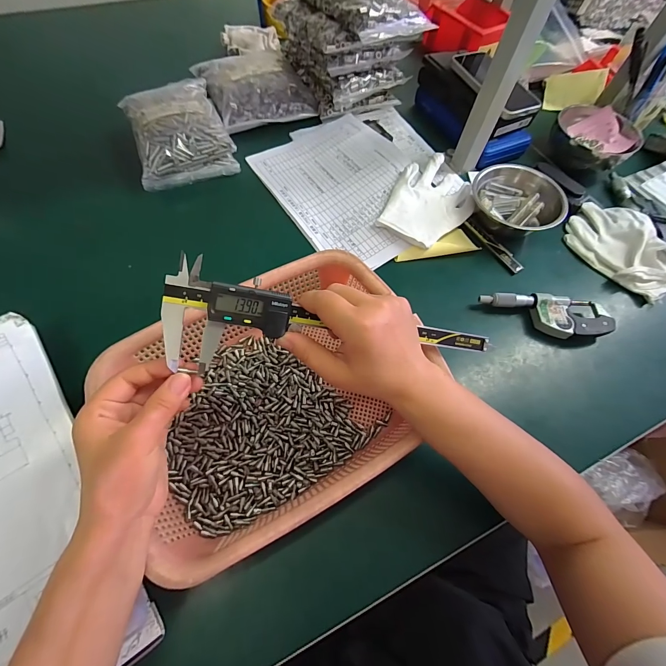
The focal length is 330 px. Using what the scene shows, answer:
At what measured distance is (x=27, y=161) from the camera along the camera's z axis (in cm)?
54.4

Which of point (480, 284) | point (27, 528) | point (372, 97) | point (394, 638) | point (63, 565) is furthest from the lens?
point (372, 97)

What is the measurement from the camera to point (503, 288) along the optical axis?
0.46 m

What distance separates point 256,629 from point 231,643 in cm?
2.1

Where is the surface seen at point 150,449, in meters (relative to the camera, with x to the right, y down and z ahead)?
(-0.117, 0.075, 0.210)

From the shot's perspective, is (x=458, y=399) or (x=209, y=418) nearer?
(x=458, y=399)

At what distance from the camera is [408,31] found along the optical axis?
53.4 cm

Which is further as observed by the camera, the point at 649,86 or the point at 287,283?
the point at 649,86

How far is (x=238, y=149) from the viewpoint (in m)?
0.55

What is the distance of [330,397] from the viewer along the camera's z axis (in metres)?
0.36

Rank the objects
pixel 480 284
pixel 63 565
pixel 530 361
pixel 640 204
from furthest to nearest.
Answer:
pixel 640 204
pixel 480 284
pixel 530 361
pixel 63 565

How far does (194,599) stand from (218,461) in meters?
0.11

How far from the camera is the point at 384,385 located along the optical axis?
9.60 inches

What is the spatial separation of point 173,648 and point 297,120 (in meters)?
0.72

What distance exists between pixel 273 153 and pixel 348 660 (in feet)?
2.29

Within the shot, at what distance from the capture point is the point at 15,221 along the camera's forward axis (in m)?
0.51

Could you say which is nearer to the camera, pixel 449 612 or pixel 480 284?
pixel 449 612

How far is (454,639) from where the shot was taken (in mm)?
332

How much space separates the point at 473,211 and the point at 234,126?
0.42 m

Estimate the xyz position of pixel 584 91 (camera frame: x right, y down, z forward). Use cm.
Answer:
(50.2, -48.2, 65.6)

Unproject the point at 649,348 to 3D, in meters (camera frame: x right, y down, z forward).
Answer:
(0.425, 0.020, 0.442)

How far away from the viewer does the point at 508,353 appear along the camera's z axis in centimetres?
40.6

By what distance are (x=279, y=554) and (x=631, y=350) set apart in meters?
0.50
